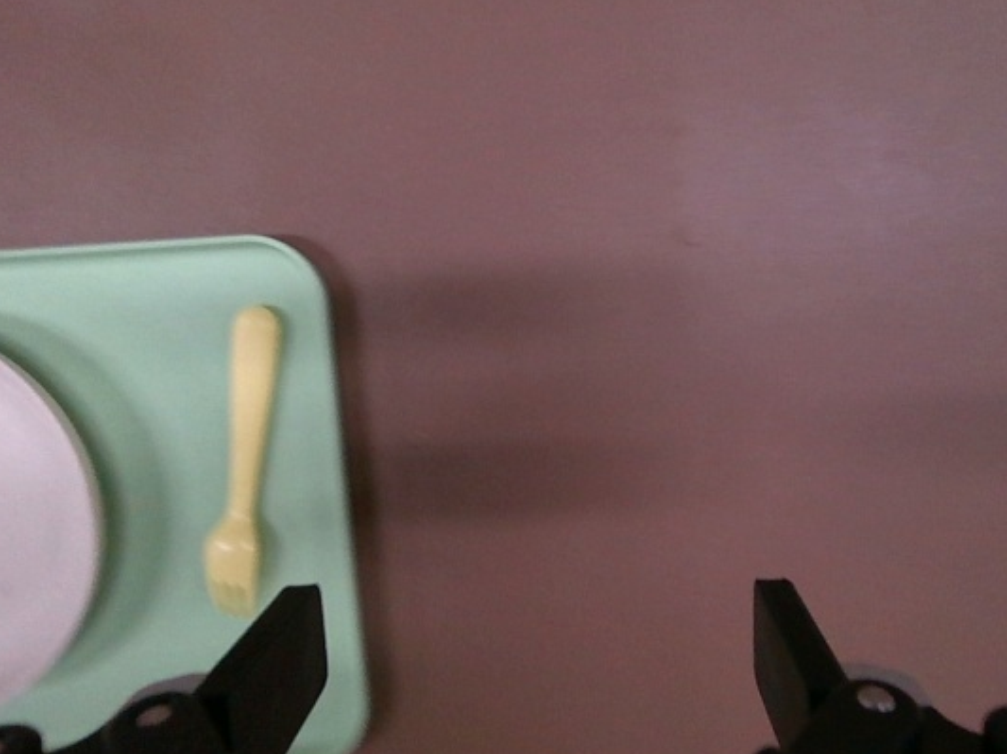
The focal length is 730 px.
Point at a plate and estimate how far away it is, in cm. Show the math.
Position in the image: (40, 499)
Edges: (40, 386), (40, 677)
Size in pixels = 677 - 386 = 291 px
True size ≈ 15.3 cm
Depth = focal length · true size / size in pixels = 730 · 15.3 / 291 = 38.4 cm
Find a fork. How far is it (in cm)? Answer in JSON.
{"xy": [233, 543], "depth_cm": 35.8}
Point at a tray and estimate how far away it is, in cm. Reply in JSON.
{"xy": [119, 325], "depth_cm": 35.5}
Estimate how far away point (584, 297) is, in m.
0.339
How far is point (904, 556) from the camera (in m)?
0.344
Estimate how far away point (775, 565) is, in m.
0.349
